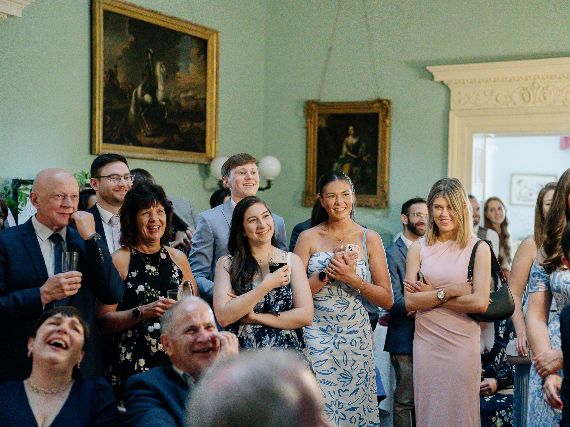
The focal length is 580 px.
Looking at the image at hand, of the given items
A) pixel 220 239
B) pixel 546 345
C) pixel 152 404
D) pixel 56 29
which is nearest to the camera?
pixel 152 404

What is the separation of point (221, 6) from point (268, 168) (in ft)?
8.34

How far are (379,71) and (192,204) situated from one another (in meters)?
3.94

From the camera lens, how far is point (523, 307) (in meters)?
3.92

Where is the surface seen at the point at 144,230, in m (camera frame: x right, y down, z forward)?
(-0.77, 0.09, 3.20)

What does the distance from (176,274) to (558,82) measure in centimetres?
622

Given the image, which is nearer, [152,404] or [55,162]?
[152,404]

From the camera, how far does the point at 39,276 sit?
2.84 meters

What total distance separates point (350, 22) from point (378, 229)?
10.3 ft

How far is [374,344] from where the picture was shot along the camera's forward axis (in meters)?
3.78

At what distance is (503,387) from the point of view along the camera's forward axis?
14.0 feet

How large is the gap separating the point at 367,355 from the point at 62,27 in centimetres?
522

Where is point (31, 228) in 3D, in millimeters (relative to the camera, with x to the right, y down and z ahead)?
(-1269, 73, 2921)

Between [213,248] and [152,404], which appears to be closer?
[152,404]

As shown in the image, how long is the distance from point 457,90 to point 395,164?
4.44ft

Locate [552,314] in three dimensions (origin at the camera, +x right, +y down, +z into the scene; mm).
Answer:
(1480, 557, 3168)

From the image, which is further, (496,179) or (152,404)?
(496,179)

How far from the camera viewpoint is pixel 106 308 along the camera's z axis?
3.06 metres

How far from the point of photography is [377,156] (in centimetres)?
853

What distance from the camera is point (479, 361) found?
3427 millimetres

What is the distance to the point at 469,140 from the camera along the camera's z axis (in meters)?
7.99

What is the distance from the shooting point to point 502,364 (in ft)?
14.2

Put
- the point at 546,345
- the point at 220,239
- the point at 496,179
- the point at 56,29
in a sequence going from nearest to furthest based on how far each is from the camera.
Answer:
the point at 546,345 < the point at 220,239 < the point at 56,29 < the point at 496,179
